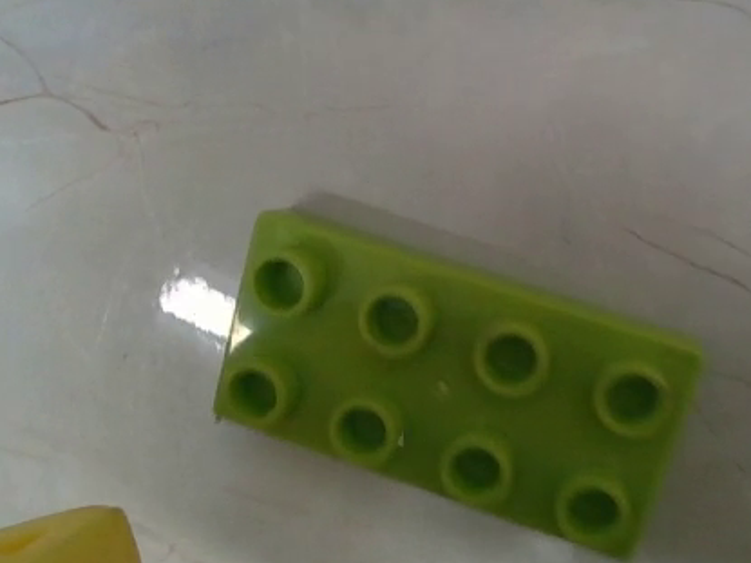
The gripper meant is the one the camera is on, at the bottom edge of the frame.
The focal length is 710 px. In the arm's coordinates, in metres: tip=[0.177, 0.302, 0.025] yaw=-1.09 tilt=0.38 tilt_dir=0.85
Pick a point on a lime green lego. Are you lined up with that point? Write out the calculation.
Lime green lego: pixel (458, 379)
Going straight down, the gripper lands at: (492, 523)
Gap right in the image: about -0.005 m
Gap up in the image: about 0.021 m
Image right, in the arm's axes = (cos(yaw), sin(yaw)) = (cos(-1.09), sin(-1.09)) = (0.462, -0.887)
Image up, in the arm's axes = (-sin(yaw), cos(yaw)) = (0.887, 0.462)
Move = gap right * image right + gap up * image up = -0.005 * (0.462, -0.887) + 0.021 * (0.887, 0.462) = (0.016, 0.014) m
New position = tip + move = (0.177, 0.302) + (0.016, 0.014) = (0.193, 0.316) m
Length of the move = sqrt(0.016^2 + 0.014^2) = 0.021 m
Lined up (within 0.02 m)? 0.021 >= 0.02, so no
